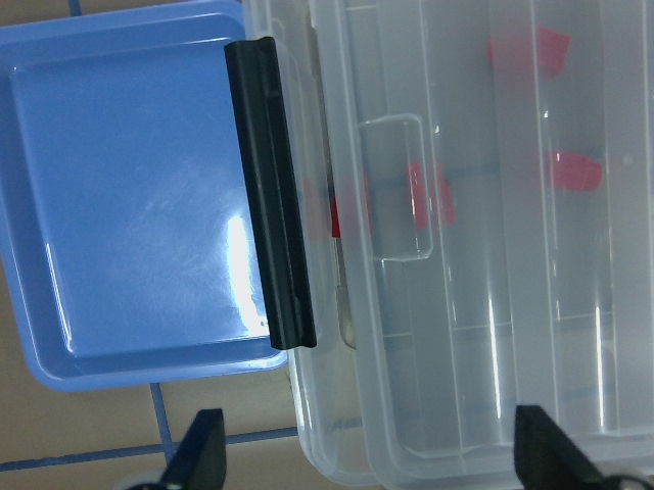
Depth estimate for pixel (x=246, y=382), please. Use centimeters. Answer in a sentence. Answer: The distance between the lens and pixel (x=246, y=382) is 47.4 centimetres.
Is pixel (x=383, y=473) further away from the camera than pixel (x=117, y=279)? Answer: no
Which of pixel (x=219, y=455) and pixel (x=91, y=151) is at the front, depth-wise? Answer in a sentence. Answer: Measured from the camera, the closer of pixel (x=219, y=455) and pixel (x=91, y=151) is pixel (x=219, y=455).
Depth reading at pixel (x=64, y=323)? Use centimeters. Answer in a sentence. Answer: The scene depth at pixel (x=64, y=323) is 46.5 centimetres.
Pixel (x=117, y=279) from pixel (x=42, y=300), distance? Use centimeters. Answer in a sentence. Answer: Taking depth into account, pixel (x=117, y=279) and pixel (x=42, y=300) are 7.0 centimetres apart.
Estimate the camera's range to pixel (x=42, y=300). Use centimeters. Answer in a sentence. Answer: The range from the camera to pixel (x=42, y=300) is 44.9 centimetres.
